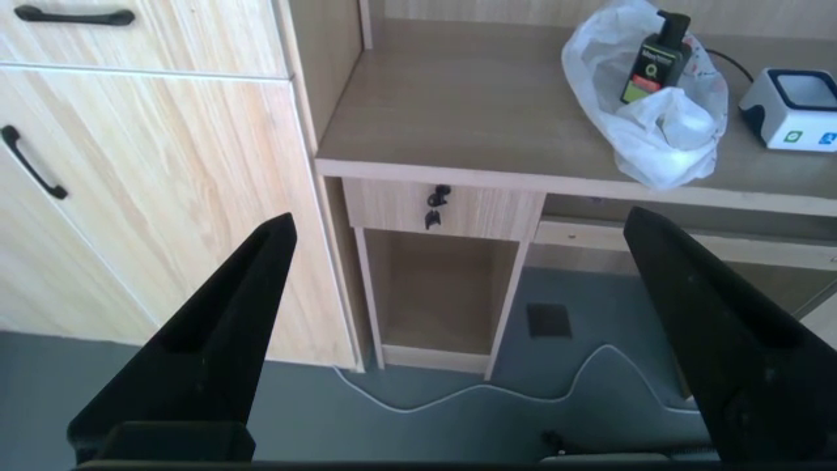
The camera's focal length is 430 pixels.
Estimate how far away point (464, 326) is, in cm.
96.3
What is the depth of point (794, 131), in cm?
55.0
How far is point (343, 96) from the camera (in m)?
0.63
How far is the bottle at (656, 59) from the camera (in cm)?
55.2
